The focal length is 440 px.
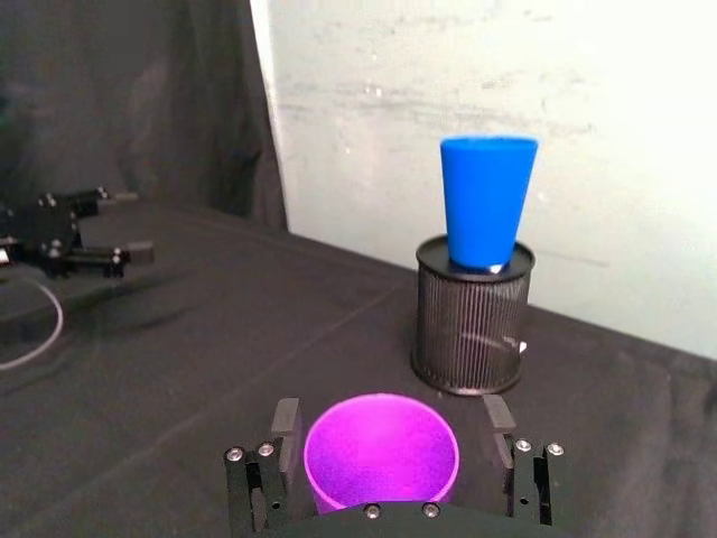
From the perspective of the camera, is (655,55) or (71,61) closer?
(655,55)

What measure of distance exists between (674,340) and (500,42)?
0.490 metres

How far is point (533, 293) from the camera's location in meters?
0.734

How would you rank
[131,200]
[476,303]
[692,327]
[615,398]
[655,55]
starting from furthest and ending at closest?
[692,327], [655,55], [131,200], [615,398], [476,303]

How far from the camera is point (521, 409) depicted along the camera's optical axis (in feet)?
1.019

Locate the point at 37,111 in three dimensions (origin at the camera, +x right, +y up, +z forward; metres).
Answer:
(-0.522, 0.258, 0.711)

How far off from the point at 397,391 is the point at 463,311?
8.4 cm

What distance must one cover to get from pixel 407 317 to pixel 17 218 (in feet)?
1.130

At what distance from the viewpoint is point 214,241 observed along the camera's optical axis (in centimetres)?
64.2

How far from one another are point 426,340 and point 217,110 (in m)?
0.764

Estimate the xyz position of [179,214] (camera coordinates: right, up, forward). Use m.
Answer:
(-0.311, 0.097, 0.769)

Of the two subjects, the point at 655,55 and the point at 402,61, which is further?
the point at 402,61

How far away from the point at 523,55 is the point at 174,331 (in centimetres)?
58.1

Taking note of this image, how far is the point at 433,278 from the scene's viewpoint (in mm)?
307

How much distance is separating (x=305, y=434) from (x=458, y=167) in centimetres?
20.2

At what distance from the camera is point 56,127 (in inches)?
28.70

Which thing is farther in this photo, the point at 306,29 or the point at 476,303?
the point at 306,29

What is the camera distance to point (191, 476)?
0.873 ft

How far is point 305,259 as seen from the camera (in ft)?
1.885

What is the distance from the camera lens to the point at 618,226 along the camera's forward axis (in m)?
0.609

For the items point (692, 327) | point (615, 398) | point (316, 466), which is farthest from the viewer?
point (692, 327)

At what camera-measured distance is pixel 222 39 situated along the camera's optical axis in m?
0.874

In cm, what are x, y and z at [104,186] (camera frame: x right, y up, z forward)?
(-45.7, 15.1, 79.1)
